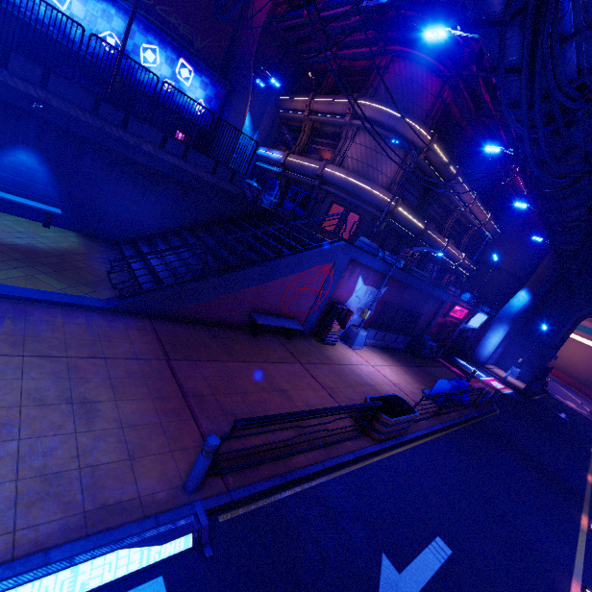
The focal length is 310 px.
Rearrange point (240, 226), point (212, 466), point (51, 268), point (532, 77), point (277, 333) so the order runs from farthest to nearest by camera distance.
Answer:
point (240, 226) > point (277, 333) > point (51, 268) > point (532, 77) > point (212, 466)

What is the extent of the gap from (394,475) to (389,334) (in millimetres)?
11399

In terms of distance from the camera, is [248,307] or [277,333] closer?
[248,307]

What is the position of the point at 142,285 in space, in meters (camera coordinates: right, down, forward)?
(-5.34, -0.34, 10.75)

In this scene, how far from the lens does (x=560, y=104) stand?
8966mm

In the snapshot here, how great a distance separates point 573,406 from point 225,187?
43.5m

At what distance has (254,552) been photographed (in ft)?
15.7

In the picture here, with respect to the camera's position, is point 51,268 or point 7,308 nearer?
point 7,308

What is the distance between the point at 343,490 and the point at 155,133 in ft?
47.7

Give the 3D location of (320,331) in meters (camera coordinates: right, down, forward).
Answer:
(1.19, 1.71, 14.89)

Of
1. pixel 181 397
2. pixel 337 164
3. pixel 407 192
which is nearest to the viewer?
pixel 181 397

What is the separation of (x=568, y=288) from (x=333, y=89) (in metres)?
29.9

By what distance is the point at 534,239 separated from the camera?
108ft

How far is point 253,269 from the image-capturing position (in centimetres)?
1101

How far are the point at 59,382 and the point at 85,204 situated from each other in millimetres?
9693

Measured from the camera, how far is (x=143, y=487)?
4.72 metres

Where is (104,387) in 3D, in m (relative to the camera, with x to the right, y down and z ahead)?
(-3.86, 1.85, 6.17)

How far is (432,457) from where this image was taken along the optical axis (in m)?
9.92

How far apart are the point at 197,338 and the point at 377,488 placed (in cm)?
647

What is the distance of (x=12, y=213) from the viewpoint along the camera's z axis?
1156cm

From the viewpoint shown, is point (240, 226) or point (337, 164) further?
point (337, 164)

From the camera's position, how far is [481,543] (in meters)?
7.29

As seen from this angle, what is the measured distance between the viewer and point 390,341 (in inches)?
763
